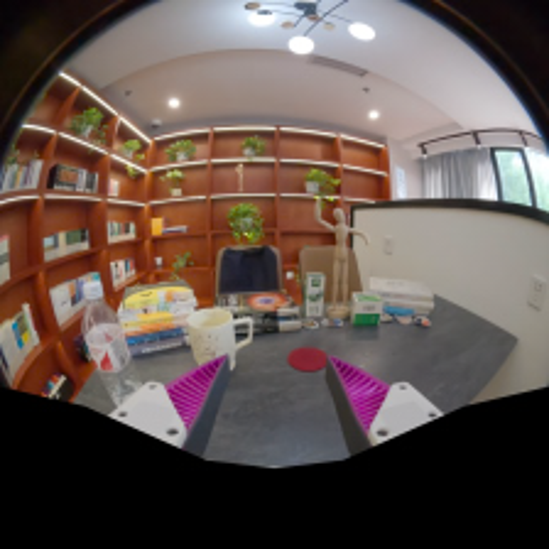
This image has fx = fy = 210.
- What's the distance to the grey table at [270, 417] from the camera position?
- 10.8 inches.
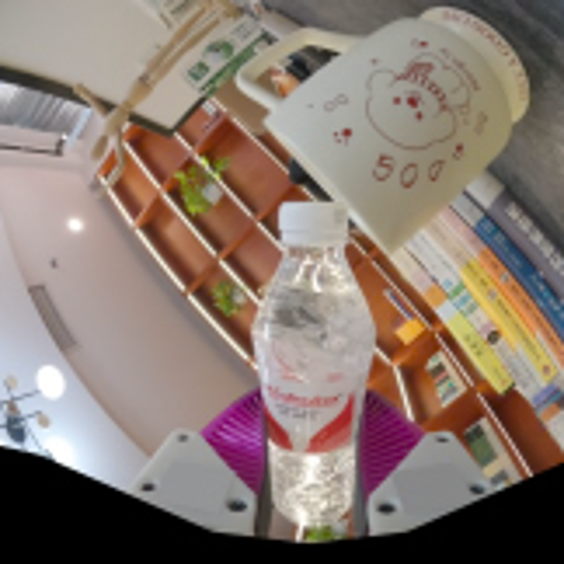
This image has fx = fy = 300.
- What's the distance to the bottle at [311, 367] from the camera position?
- 4.1 inches.
